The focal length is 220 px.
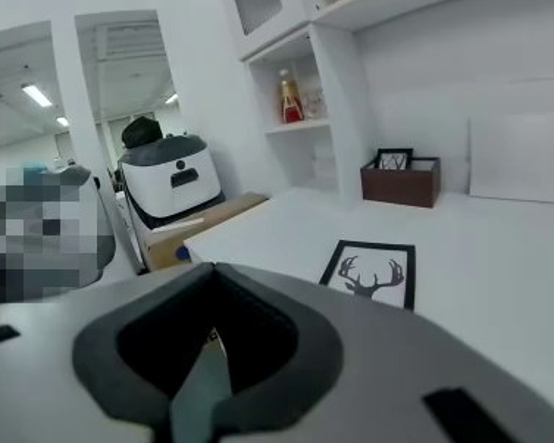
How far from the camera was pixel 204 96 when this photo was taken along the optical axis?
129.1 cm

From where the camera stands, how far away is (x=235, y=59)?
3.056 ft

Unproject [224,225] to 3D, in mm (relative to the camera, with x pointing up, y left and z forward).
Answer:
(-17, 161, 687)

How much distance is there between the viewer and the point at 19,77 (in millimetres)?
1216

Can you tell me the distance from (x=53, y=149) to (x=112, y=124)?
1.28 m

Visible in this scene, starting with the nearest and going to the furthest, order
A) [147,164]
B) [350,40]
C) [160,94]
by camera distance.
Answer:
[350,40] < [147,164] < [160,94]

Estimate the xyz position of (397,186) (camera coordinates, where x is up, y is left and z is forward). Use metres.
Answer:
(0.080, -0.326, 0.590)

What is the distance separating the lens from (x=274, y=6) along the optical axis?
419 millimetres

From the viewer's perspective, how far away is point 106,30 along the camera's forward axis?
4.230ft

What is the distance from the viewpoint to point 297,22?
1.352 ft

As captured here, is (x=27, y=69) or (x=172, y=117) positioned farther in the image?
(x=172, y=117)

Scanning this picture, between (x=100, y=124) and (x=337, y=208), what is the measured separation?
13.160ft

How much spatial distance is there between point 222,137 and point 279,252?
108.0 cm

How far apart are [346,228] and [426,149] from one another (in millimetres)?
351

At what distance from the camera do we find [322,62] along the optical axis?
0.46 meters

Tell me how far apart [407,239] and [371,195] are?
217 millimetres

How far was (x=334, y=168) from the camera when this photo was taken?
2.826 feet

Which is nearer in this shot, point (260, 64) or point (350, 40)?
point (350, 40)

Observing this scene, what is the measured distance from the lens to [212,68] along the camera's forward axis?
1097mm

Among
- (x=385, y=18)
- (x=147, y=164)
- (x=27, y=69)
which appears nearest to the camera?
(x=385, y=18)

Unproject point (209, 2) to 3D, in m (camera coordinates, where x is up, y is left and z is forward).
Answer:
(1.231, 0.321, 0.828)

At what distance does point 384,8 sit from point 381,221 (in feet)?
1.72

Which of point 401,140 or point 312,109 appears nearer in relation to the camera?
point 312,109
